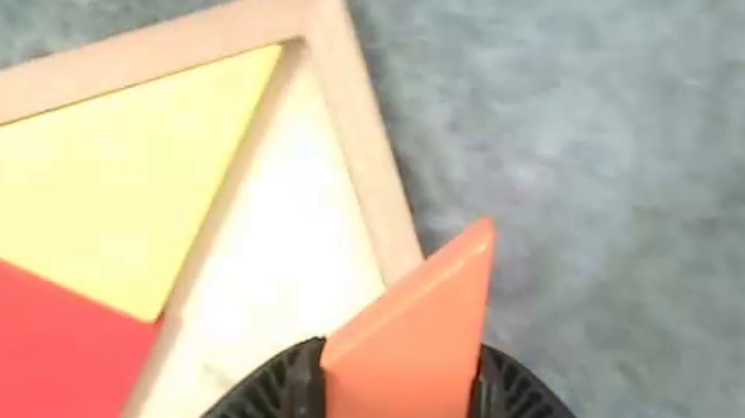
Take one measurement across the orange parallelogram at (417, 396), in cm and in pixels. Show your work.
True size ≈ 2.7 cm
Opposite edges: (324, 385), (469, 403)
Size in the image = √((469 − 324)² + (403 − 385)²) = 146 px
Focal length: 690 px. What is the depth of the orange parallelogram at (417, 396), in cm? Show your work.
Distance from the camera = focal length × true size ÷ size in the image = 690 × 2.7 ÷ 146 = 12.8 cm
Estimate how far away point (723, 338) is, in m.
0.198
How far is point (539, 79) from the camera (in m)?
0.164
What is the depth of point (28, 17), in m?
0.145
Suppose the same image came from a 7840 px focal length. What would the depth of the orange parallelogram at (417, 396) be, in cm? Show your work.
Distance from the camera = focal length × true size ÷ size in the image = 7840 × 2.7 ÷ 146 = 145.0 cm
